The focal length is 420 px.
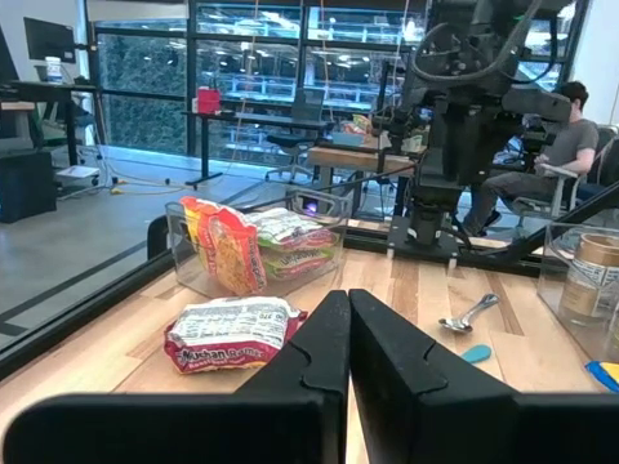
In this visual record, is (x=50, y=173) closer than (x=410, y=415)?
No

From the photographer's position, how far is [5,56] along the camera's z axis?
135.40 inches

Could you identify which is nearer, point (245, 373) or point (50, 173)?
point (245, 373)

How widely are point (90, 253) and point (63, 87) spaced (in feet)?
5.975

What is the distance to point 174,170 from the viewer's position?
15.558 feet

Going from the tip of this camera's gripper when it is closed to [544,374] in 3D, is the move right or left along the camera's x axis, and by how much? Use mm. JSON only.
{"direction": "right", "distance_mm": 239}

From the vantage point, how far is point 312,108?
3.985m

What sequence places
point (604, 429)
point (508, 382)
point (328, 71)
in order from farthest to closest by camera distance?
point (328, 71)
point (508, 382)
point (604, 429)

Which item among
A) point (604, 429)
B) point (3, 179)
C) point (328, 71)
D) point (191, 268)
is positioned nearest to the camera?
point (604, 429)

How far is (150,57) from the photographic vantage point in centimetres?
463.8

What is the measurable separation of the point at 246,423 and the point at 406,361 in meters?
0.039

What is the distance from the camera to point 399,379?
6.4 cm

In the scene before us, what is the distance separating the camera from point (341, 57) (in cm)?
421.5

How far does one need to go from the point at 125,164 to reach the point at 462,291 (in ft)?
16.400

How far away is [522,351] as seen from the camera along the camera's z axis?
47.7 cm

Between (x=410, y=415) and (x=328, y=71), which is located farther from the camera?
(x=328, y=71)

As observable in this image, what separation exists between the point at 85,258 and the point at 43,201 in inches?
45.07

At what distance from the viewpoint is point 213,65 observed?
451.5 cm

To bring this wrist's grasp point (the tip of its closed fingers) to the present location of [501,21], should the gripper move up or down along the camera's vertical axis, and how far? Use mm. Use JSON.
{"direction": "up", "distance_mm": 225}

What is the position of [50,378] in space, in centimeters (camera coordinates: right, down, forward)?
(-23.5, 13.3, 37.7)

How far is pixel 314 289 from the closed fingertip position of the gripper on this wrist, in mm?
484

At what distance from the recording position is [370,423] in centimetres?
8.2

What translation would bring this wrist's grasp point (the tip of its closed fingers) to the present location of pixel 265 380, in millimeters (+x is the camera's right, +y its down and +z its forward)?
(-18, 2, -48)

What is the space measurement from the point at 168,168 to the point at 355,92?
2272 mm

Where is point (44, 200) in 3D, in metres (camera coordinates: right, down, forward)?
(-2.166, -0.258, 3.418)

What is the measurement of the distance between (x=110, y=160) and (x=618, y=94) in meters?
5.346

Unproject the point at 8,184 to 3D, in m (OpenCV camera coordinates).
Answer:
(-2.254, -0.352, 3.128)
